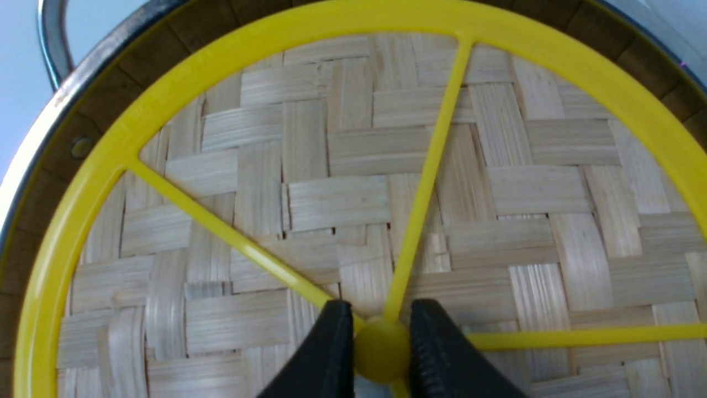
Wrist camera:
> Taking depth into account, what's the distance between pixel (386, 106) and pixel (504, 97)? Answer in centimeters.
Around 3 centimeters.
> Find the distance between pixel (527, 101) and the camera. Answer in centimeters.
Somewhere near 14 centimeters.
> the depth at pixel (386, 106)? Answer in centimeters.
Approximately 14 centimeters.
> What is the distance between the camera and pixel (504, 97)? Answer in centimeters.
Depth: 14 centimeters.
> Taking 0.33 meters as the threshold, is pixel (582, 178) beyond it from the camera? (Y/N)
N
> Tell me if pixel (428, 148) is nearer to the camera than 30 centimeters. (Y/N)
Y
